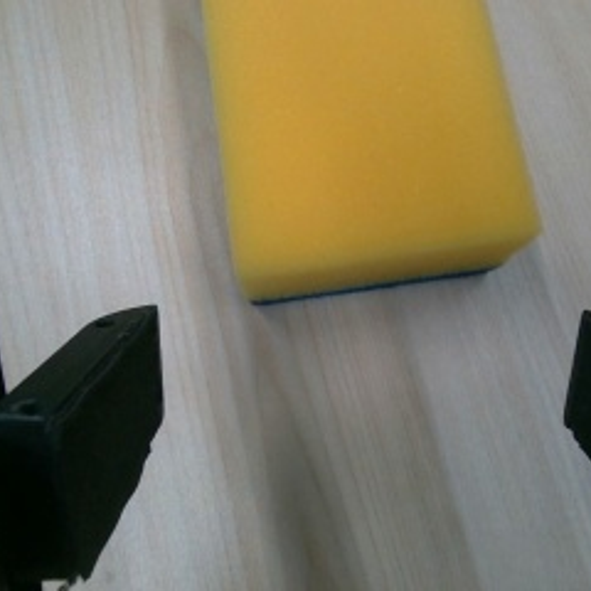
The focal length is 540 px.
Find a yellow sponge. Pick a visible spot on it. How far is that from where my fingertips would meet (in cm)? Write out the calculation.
Where the fingertips would meet: at (354, 326), depth ≈ 11.2 cm
Yellow sponge: at (380, 198), depth ≈ 11.8 cm
Forward = object depth − fingertip depth = 11.8 − 11.2 = 0.6 cm
Right of the fingertips ≈ 0.6 cm
Down from the fingertips ≈ -2.8 cm
Total distance = √(forward² + right² + down²) = √(0.6² + 0.6² + (-2.8)²) = 2.9 cm
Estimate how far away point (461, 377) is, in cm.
14.7
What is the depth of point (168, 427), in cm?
14.3
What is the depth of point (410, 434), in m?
0.14
